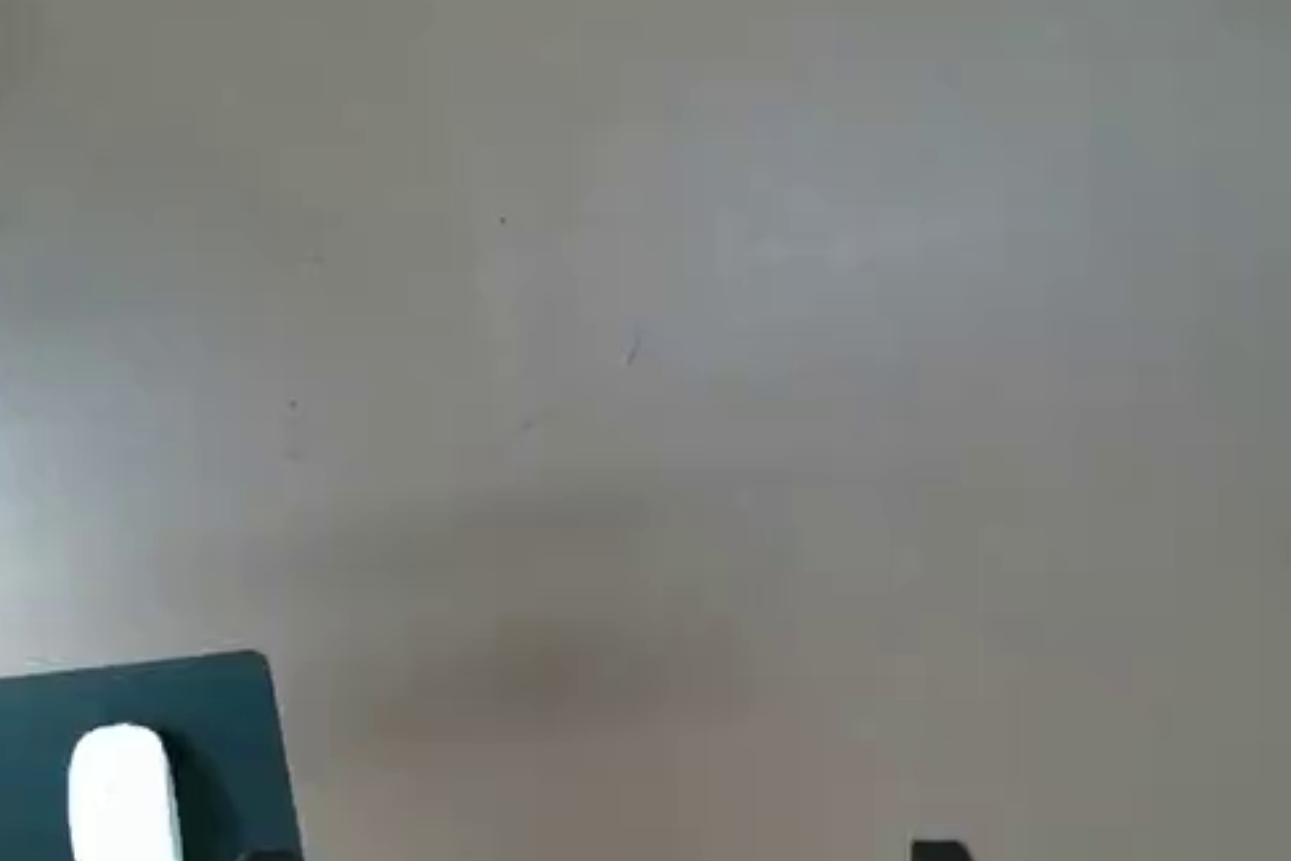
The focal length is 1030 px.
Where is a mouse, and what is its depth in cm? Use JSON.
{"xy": [123, 819], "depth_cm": 57.7}
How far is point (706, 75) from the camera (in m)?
0.547
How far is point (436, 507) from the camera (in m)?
0.581
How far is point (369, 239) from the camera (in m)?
0.560
